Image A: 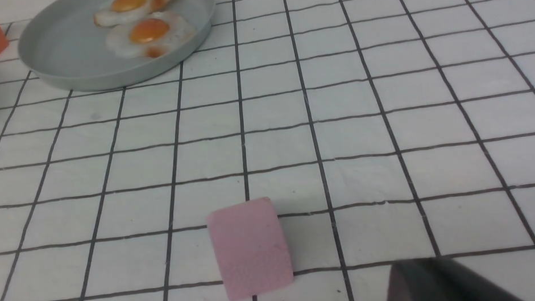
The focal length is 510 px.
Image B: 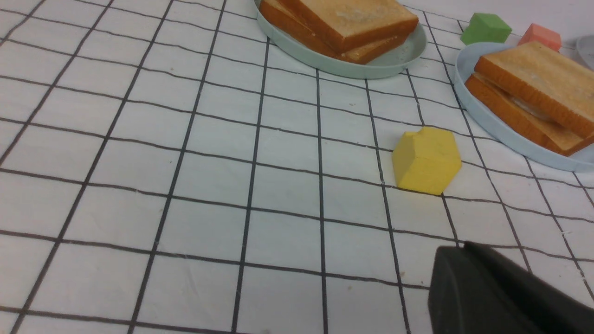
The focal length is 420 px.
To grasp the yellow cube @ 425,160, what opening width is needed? 2.0 inches
